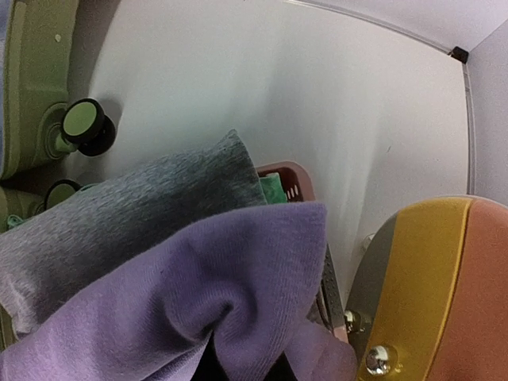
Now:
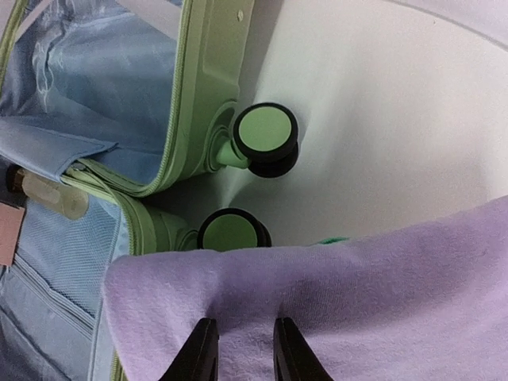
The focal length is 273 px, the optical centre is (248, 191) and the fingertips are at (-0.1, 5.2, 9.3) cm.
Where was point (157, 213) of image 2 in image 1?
[14, 192]
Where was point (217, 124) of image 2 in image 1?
[49, 122]
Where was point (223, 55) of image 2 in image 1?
[46, 71]
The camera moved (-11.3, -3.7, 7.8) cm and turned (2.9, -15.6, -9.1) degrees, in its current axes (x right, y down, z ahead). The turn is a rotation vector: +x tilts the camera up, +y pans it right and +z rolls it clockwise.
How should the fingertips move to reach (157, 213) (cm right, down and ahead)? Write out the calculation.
Same point in image 1: (14, 192)
Lens distortion: too large to triangulate
Depth by eye ~ 20.0 cm
Right of the camera ~ -6.9 cm
Down from the camera ~ 1.7 cm
Offset = (right, down, depth) - fingertips = (-6.9, 1.7, 20.0) - (-0.1, 5.2, 9.3) = (-6.8, -3.5, 10.7) cm
Is that point where the fingertips would close? no
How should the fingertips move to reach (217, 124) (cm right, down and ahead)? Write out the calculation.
Same point in image 1: (49, 122)
Lens distortion: too large to triangulate
Depth by eye ~ 22.0 cm
Right of the camera = (x - centre x) * depth / focal length = (217 - 248) * 22.0 / 273 = -2.5 cm
Down from the camera = (y - centre y) * depth / focal length = (124 - 191) * 22.0 / 273 = -5.4 cm
Offset = (right, down, depth) - fingertips = (-2.5, -5.4, 22.0) - (-0.1, 5.2, 9.3) = (-2.4, -10.6, 12.7) cm
Is that point where the fingertips would close? no
